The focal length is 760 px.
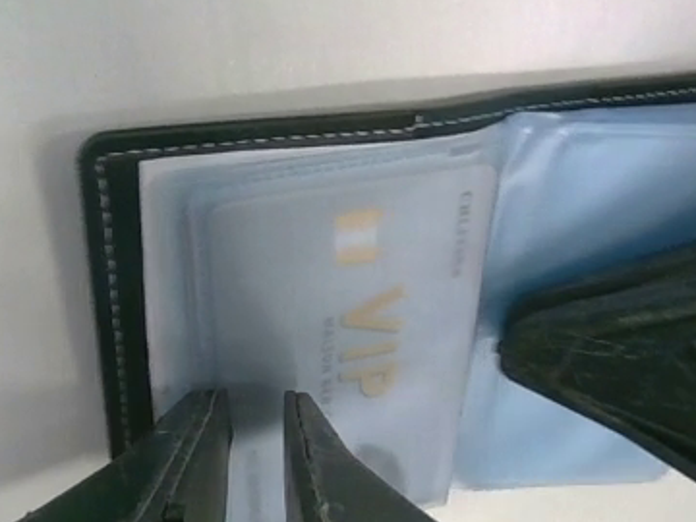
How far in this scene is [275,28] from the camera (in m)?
0.134

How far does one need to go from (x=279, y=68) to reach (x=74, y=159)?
0.040 m

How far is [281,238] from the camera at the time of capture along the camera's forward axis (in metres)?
0.148

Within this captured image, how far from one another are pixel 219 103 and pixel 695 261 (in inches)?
3.92

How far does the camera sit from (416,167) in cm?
15.1

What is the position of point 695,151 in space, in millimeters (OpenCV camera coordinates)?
(76, -24, 177)

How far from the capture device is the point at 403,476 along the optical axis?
0.628 feet

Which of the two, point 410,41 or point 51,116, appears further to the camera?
point 410,41

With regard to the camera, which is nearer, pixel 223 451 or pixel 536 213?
pixel 223 451

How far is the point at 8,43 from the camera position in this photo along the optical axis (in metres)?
0.116

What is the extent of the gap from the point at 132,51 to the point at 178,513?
7.7 cm

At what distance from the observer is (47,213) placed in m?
0.130

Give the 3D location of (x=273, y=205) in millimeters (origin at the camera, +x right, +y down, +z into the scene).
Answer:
(-15, -10, 144)

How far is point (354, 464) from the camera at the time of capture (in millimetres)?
99

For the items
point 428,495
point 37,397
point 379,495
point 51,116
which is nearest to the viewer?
point 379,495

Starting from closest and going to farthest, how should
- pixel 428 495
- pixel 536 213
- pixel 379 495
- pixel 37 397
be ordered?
1. pixel 379 495
2. pixel 37 397
3. pixel 536 213
4. pixel 428 495

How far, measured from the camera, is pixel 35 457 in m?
0.150

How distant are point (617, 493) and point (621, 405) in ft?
0.344

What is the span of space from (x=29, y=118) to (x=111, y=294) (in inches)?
1.41

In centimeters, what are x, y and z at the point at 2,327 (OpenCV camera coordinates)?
(-6.5, 1.2, 13.5)

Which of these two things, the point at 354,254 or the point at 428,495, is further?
the point at 428,495

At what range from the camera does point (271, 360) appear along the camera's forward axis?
0.161 meters

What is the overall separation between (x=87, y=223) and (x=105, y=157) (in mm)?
12
